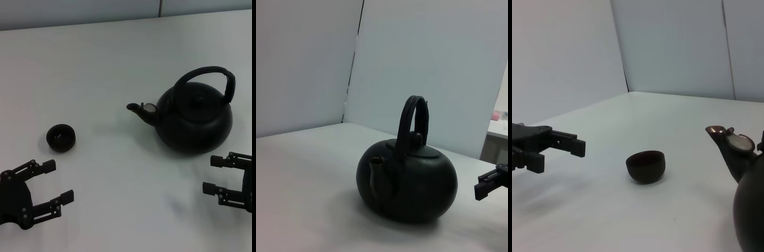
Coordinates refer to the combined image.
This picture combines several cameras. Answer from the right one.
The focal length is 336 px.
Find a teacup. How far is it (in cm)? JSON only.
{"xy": [645, 165], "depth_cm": 42.3}
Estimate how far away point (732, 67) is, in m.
0.71
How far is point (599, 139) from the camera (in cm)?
64.8
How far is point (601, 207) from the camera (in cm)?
39.8
